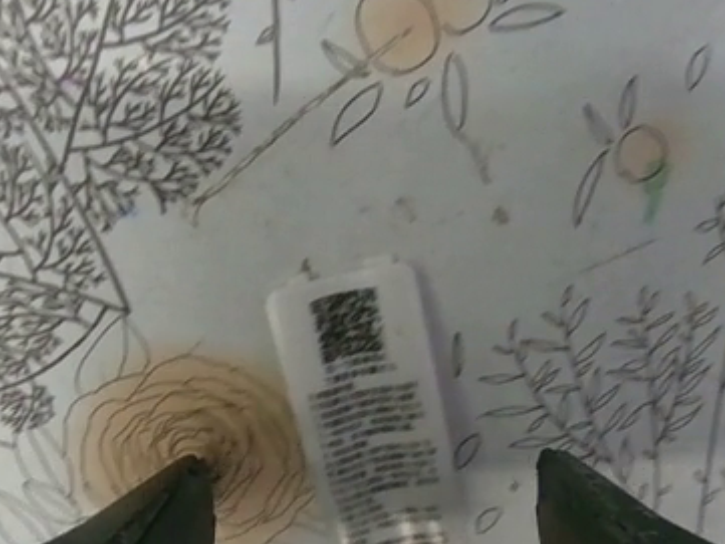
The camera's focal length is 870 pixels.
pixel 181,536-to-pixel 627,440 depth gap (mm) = 32
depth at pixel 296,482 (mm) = 150
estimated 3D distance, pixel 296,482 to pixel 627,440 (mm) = 59
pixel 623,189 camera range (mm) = 137
